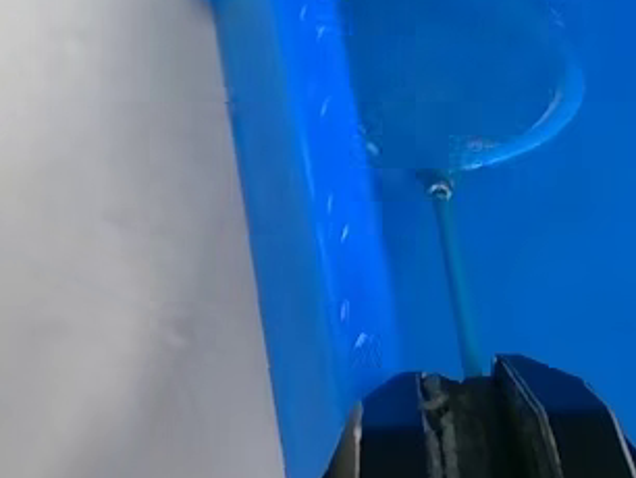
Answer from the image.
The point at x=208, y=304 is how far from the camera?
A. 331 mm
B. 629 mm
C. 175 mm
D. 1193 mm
C
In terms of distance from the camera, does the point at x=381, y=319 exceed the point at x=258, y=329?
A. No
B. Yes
A
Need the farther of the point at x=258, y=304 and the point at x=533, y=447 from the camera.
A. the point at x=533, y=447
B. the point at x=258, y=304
B
